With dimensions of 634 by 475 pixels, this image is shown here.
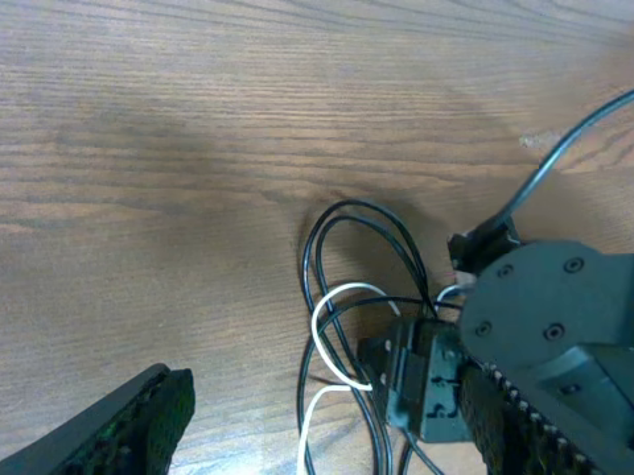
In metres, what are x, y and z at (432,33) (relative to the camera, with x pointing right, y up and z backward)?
(0.137, 0.243, -0.504)

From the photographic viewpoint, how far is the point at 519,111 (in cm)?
50.2

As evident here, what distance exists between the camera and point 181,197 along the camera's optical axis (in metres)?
0.344

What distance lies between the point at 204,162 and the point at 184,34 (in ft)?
0.440

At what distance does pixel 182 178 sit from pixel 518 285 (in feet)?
0.891

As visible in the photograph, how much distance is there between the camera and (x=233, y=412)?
0.301 metres

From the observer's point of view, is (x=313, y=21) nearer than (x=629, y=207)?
Yes

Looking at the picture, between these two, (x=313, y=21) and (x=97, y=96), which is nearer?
(x=97, y=96)

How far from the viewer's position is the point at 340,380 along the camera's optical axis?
0.331 m

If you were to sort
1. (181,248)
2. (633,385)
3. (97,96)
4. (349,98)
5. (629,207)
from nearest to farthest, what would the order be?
(633,385)
(181,248)
(97,96)
(349,98)
(629,207)

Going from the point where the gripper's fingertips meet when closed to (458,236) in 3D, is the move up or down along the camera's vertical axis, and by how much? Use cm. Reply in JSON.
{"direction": "up", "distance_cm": 3.4}

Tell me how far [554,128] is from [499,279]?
426 millimetres

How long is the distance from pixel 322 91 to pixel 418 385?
0.295 meters

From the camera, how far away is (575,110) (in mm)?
535

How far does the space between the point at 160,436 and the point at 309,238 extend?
27.8 centimetres

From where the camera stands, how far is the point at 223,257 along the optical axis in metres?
0.337

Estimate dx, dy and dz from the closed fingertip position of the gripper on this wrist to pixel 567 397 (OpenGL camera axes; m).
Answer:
(0.079, -0.018, -0.040)

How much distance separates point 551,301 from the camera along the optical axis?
0.149 m

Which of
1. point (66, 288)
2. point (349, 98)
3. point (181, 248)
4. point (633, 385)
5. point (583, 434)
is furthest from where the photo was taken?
point (349, 98)

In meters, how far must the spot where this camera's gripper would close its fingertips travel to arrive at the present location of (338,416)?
0.248

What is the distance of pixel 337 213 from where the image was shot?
1.250 feet

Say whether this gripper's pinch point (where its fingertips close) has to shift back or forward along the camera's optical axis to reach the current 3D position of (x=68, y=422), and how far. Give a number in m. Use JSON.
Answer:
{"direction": "back", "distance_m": 0.028}

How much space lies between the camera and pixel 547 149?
492mm

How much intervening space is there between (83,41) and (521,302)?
0.393m

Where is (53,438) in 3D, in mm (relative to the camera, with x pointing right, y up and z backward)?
(-38, -29, -63)

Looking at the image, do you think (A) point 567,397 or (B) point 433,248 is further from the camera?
(B) point 433,248

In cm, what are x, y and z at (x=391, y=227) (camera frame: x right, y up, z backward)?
(6.8, 0.9, -39.2)
